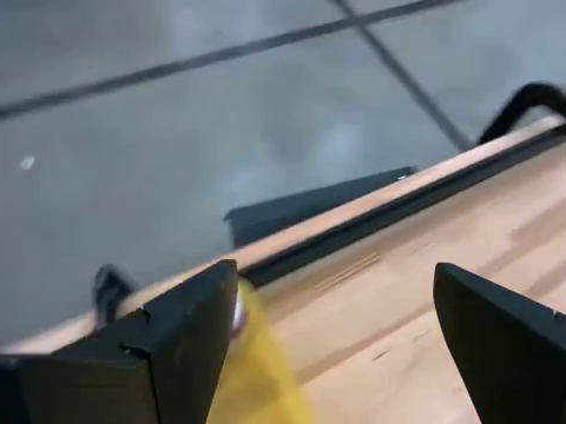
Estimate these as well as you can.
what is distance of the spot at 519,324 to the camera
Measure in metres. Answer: 0.07 m.
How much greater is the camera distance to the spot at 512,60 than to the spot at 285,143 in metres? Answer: 0.32 m.
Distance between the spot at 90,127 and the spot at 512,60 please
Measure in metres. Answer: 2.02 m.
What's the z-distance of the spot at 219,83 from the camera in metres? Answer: 1.72 m.
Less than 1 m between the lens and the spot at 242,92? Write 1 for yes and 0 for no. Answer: 0
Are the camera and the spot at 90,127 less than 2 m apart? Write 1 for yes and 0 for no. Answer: 1
